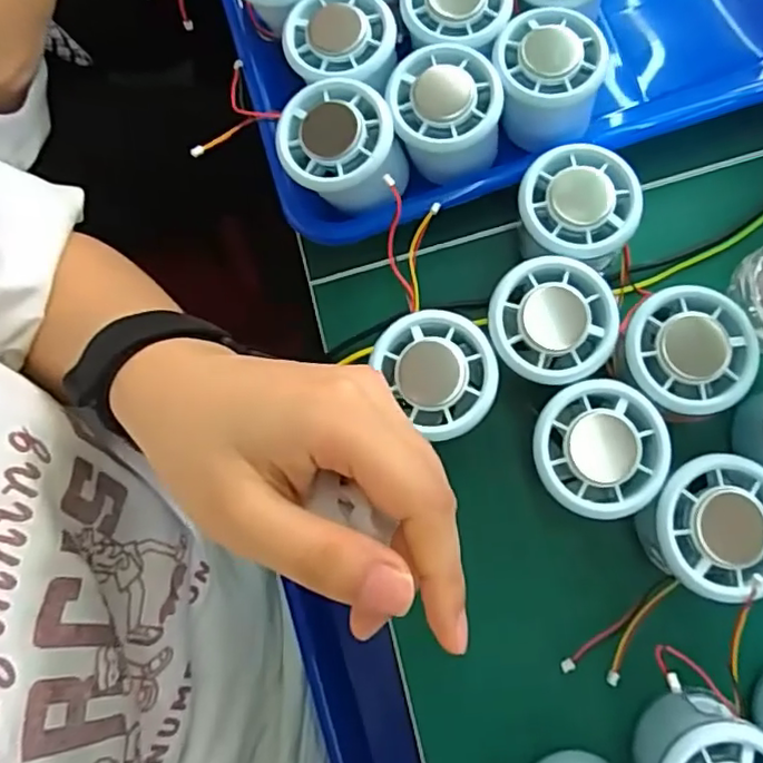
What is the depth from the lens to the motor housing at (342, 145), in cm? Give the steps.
Edge pixels: (345, 78), (345, 212)
Actual size across the view ≈ 6.8 cm
Size in the image = 212 − 78 = 134 px
Focal length ≈ 660 px
Depth = focal length × actual size ÷ size in the image = 660 × 6.8 ÷ 134 = 33.5 cm
